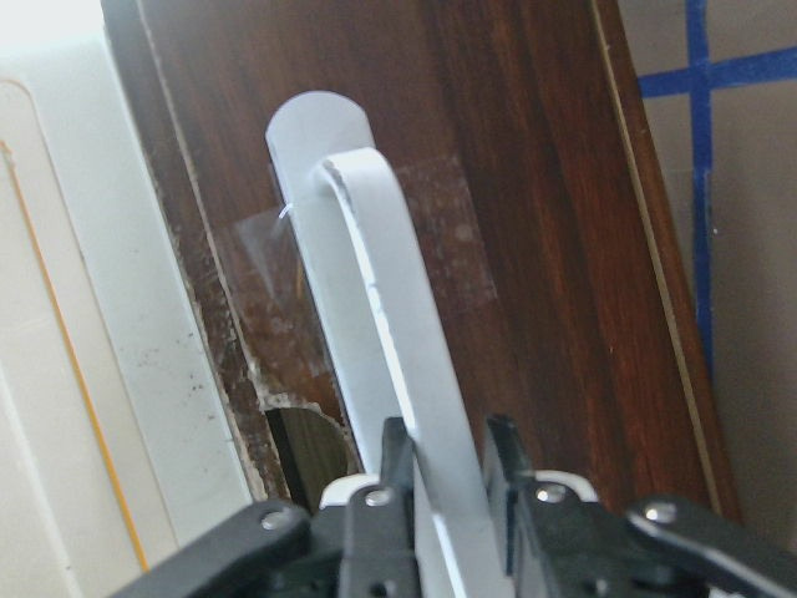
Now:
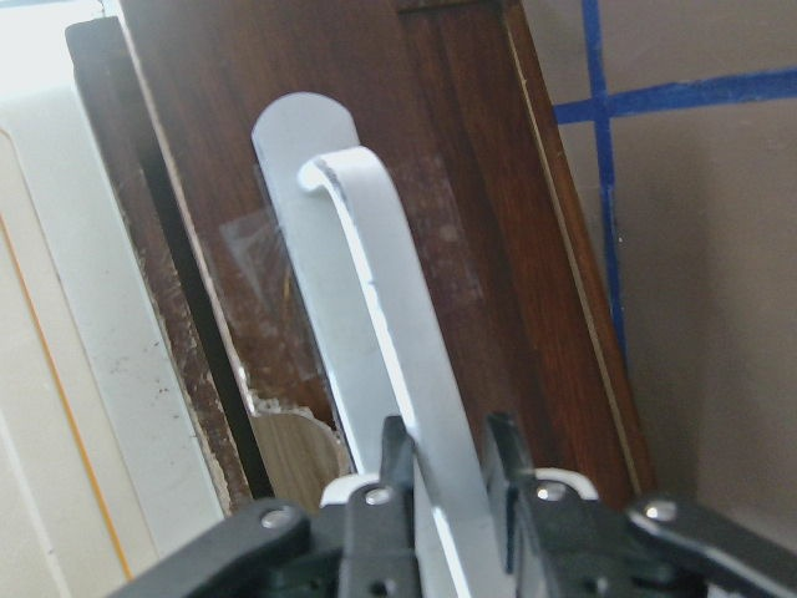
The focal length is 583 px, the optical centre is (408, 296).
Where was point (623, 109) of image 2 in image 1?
[729, 79]
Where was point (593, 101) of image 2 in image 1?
[691, 70]
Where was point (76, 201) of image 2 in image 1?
[104, 169]
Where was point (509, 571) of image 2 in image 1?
moved
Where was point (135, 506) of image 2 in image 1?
[163, 518]
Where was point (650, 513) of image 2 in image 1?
on the gripper
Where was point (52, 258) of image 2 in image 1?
[76, 234]
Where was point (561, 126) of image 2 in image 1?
[647, 100]
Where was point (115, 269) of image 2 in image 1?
[146, 249]
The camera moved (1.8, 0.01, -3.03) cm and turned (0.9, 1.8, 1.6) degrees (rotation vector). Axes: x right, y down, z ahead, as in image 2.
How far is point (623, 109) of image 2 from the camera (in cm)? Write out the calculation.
Match in image 1: (729, 79)
Lens distortion: small
Corrected for the turn = (729, 79) rotated by (-0.9, -1.8, -1.6) degrees = (698, 84)
Parallax in x = 698 - 623 = 75 px
Pixels from centre = 698 - 408 = 290 px
Depth = (focal length · move right - pixels from centre · move ahead) / parallax = (583 · 1.8 - 290 · (-3.03)) / 75 = (1049.4 - (-878.7)) / 75 = 1928.1 / 75 = 25.7 cm
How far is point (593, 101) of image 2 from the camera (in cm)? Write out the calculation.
Match in image 1: (691, 70)
Lens distortion: small
Corrected for the turn = (691, 70) rotated by (-0.9, -1.8, -1.6) degrees = (661, 76)
Parallax in x = 661 - 593 = 68 px
Pixels from centre = 661 - 408 = 253 px
Depth = (focal length · move right - pixels from centre · move ahead) / parallax = (583 · 1.8 - 253 · (-3.03)) / 68 = (1049.4 - (-766.59)) / 68 = 1815.99 / 68 = 26.7 cm
